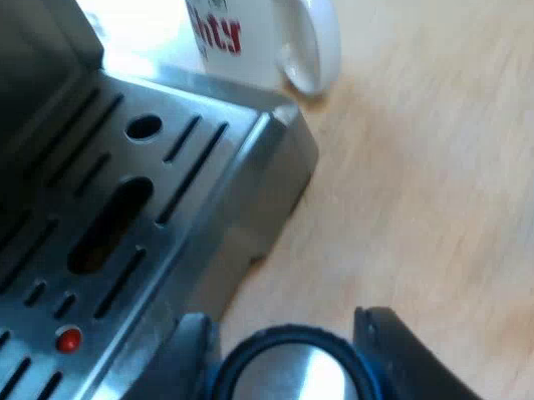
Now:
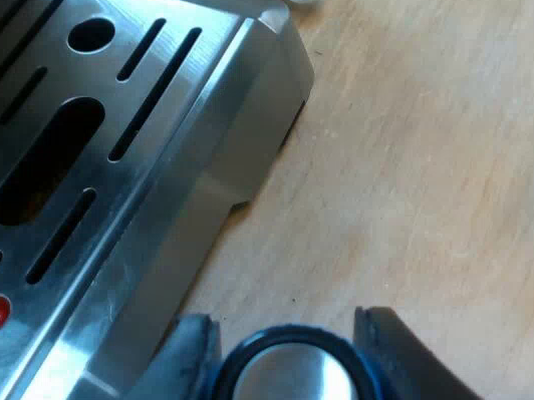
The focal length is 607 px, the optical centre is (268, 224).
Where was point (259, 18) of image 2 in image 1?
[273, 112]
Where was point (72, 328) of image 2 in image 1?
[127, 352]
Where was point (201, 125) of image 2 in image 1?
[226, 197]
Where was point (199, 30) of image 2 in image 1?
[226, 123]
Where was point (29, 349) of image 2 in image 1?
[95, 367]
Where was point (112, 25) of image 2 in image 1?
[160, 119]
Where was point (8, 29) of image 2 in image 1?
[79, 122]
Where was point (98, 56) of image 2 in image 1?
[149, 144]
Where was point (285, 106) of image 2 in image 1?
[294, 179]
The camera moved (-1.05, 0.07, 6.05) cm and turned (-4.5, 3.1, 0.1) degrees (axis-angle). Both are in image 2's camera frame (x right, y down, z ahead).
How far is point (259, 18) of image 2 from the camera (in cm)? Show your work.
Match in image 1: (273, 112)
Lens distortion: small
Corrected for the turn = (273, 112) rotated by (4.5, -3.1, -0.1) degrees = (240, 62)
Shift in y = 62 - 18 = 44 px
Pixels from centre = 62 - 224 = -162 px
Depth = (focal length * move down - pixels from centre * move ahead) / shift = (607 * 0.07 - (-162) * 6.05) / 44 = (42.49 - (-980.1)) / 44 = 1022.59 / 44 = 23.2 cm
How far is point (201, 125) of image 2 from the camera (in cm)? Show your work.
Match in image 1: (226, 197)
Lens distortion: small
Corrected for the turn = (226, 197) rotated by (4.5, -3.1, -0.1) degrees = (192, 149)
Shift in y = 149 - 125 = 24 px
Pixels from centre = 149 - 224 = -75 px
Depth = (focal length * move down - pixels from centre * move ahead) / shift = (607 * 0.07 - (-75) * 6.05) / 24 = (42.49 - (-453.75)) / 24 = 496.24 / 24 = 20.7 cm
